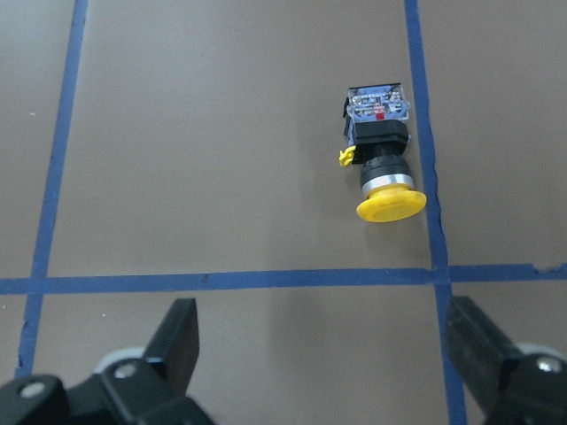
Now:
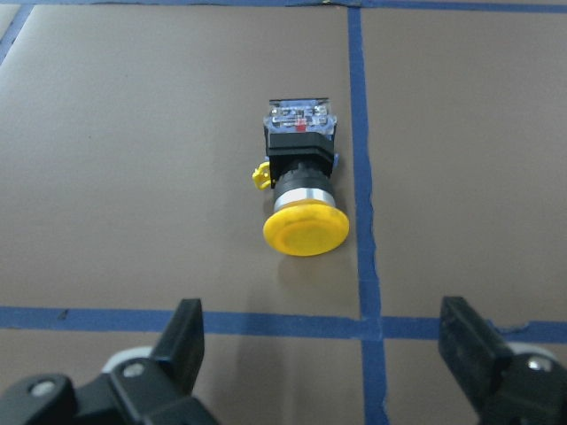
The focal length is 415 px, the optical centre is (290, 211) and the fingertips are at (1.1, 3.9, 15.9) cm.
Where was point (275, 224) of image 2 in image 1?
[369, 206]
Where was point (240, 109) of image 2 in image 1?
[313, 85]
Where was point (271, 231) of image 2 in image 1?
[365, 210]
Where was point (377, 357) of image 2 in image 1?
[447, 297]
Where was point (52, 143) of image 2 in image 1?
[152, 129]
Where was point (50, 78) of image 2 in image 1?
[131, 62]
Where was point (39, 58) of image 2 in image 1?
[115, 40]
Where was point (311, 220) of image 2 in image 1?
[400, 203]
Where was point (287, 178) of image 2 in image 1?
[374, 165]
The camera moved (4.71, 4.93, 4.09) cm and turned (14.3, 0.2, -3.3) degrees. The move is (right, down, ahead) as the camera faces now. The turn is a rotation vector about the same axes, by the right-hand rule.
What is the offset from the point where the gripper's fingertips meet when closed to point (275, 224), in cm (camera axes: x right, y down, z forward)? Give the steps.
In image 1: (369, 206)
Lens distortion: small
Corrected for the turn = (369, 206) rotated by (-14.3, -0.2, 3.3) degrees = (367, 316)
Parallax in x = 367 - 275 = 92 px
Pixels from centre = 367 - 290 = 77 px
Depth = (focal length · move right - pixels from centre · move ahead) / parallax = (415 · 4.71 - 77 · 4.09) / 92 = (1954.65 - 314.93) / 92 = 1639.72 / 92 = 17.8 cm
Right of the camera = (x - centre x) · depth / focal length = (275 - 290) · 17.8 / 415 = -0.6 cm
Down from the camera = (y - centre y) · depth / focal length = (224 - 211) · 17.8 / 415 = 0.6 cm
Offset = (right, down, depth) - fingertips = (-0.6, 0.6, 17.8) - (1.1, 3.9, 15.9) = (-1.7, -3.3, 1.9) cm
Is that point where the fingertips would close? no
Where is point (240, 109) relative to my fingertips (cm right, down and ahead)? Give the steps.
In image 1: (313, 85)
Lens distortion: small
Corrected for the turn = (313, 85) rotated by (-14.3, -0.2, 3.3) degrees = (315, 194)
Parallax in y = 194 - 109 = 85 px
Pixels from centre = 194 - 211 = -17 px
Depth = (focal length · move down - pixels from centre · move ahead) / parallax = (415 · 4.93 - (-17) · 4.09) / 85 = (2045.95 - (-69.53)) / 85 = 2115.48 / 85 = 24.9 cm
Right of the camera = (x - centre x) · depth / focal length = (240 - 290) · 24.9 / 415 = -3.0 cm
Down from the camera = (y - centre y) · depth / focal length = (109 - 211) · 24.9 / 415 = -6.1 cm
Offset = (right, down, depth) - fingertips = (-3.0, -6.1, 24.9) - (1.1, 3.9, 15.9) = (-4.1, -10.0, 9.0) cm
Is that point where the fingertips would close? no
